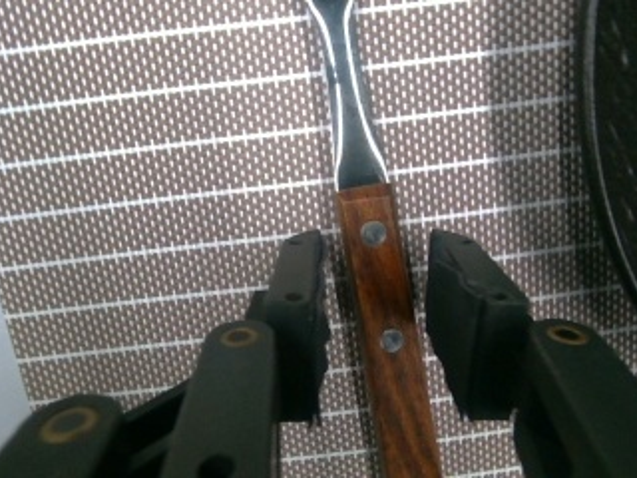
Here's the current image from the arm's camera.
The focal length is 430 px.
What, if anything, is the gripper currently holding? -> The gripper does not appear to be holding anything.
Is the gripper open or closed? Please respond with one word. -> Open
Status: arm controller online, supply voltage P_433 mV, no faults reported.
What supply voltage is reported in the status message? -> P_433 mV
distance from camera to the spot at pixel <369, 249>? Tell me briefly. -> The camera is 8.9cm from the spot at pixel <369, 249>.
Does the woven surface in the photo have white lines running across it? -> Yes, the woven surface has white lines running across it.
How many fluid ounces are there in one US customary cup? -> Eight fluid ounces
